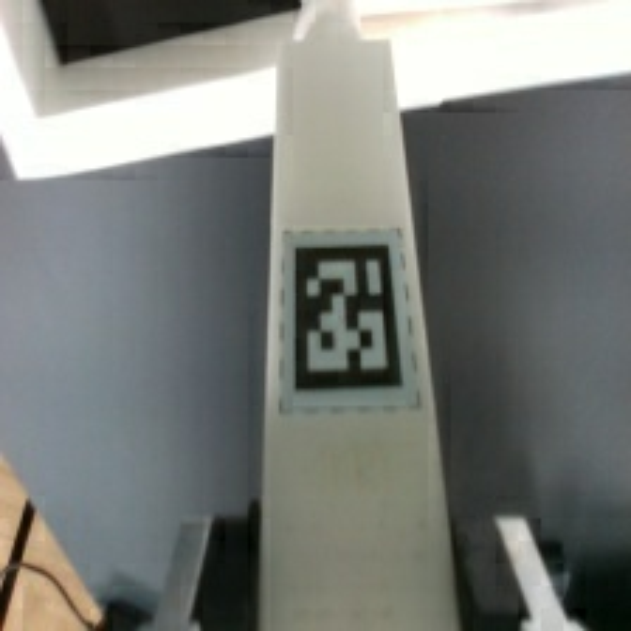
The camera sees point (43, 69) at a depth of 23cm.
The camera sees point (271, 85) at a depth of 22cm.
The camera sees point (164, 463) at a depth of 40cm.
